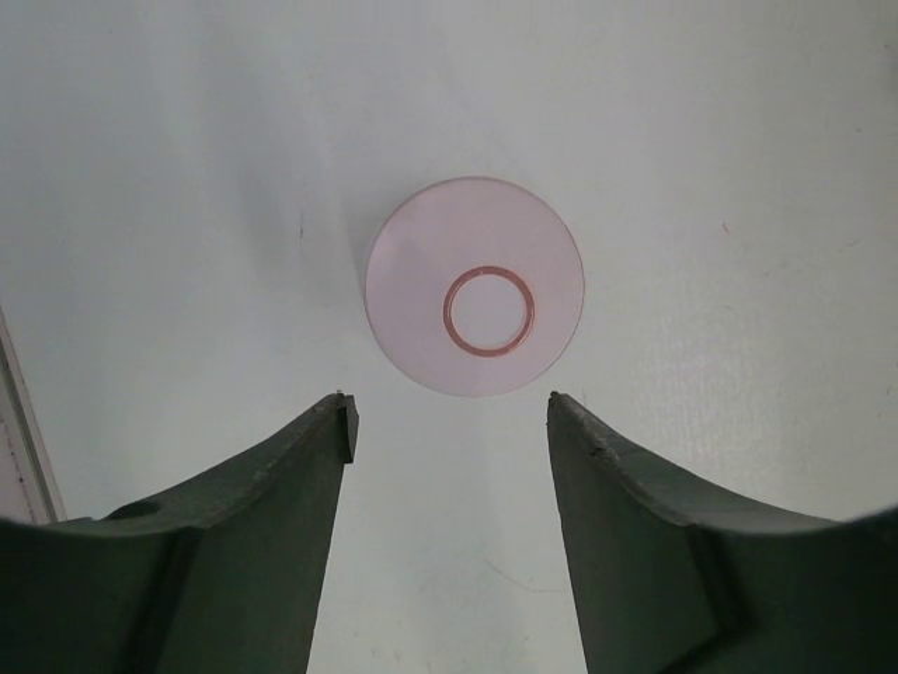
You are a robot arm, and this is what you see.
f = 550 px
**Question:** Let me know whether the item at pixel (474, 305) exceeds 10 inches in width.
**Answer:** No.

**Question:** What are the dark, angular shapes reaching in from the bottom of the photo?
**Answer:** Gripper fingers

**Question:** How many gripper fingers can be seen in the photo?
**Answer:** There are two gripper fingers.

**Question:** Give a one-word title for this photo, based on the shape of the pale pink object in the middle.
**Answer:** Circle

**Question:** How far is the item at pixel (474, 305) from me, looking through this camera?
**Answer:** 11.3 inches from the camera.

